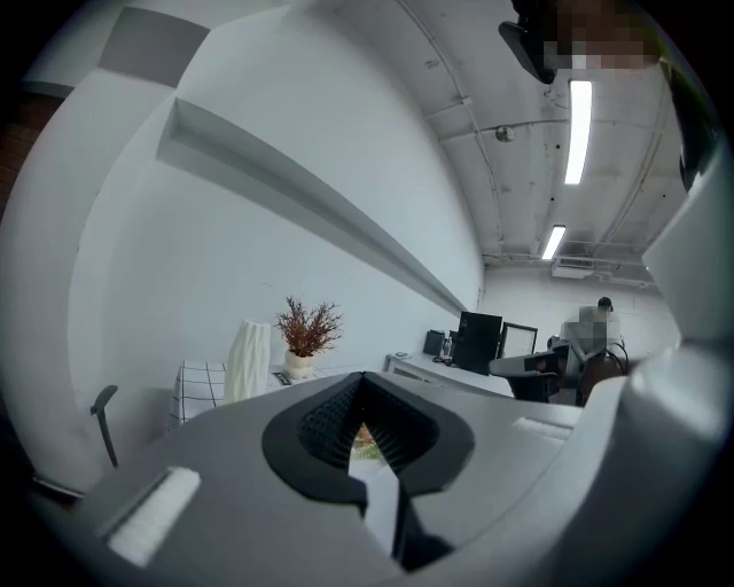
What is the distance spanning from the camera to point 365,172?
29.40 inches

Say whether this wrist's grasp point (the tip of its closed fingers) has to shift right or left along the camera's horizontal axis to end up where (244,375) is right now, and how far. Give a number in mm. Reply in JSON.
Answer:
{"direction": "left", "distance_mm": 191}

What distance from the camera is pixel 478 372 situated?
1170 mm

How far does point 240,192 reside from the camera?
1.683 ft

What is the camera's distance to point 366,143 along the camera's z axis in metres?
0.732

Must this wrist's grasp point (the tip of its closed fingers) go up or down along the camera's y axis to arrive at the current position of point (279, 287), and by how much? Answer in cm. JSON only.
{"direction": "up", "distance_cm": 6.5}

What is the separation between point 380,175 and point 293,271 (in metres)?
0.667

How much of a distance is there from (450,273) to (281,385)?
181.6 centimetres

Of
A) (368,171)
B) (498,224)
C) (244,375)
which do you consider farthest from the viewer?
(498,224)

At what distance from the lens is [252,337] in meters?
0.237

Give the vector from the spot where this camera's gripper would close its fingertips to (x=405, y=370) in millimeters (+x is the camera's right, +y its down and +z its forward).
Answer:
(298, 546, 1081)

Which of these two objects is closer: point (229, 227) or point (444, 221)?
point (229, 227)

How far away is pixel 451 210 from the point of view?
1.710 m

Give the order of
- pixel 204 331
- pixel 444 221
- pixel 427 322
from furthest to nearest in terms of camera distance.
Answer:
pixel 427 322 → pixel 444 221 → pixel 204 331

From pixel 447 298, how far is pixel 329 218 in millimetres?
1916

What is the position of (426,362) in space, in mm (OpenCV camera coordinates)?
(504, 594, 1300)

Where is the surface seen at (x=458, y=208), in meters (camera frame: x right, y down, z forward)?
(1.206, -1.051, 1.938)

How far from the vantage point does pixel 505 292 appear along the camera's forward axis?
361.9cm

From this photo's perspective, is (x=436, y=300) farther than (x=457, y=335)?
Yes

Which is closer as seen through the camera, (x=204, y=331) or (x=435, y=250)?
(x=204, y=331)

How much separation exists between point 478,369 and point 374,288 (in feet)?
3.549

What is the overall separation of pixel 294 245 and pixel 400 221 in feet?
2.082

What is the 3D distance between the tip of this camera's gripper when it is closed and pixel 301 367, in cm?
50.8

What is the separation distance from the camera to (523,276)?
341.0cm

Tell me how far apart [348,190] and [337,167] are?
0.107m

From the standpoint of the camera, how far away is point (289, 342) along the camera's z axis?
0.527 meters

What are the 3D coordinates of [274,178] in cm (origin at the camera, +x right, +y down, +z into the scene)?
(-36.6, -46.0, 59.3)
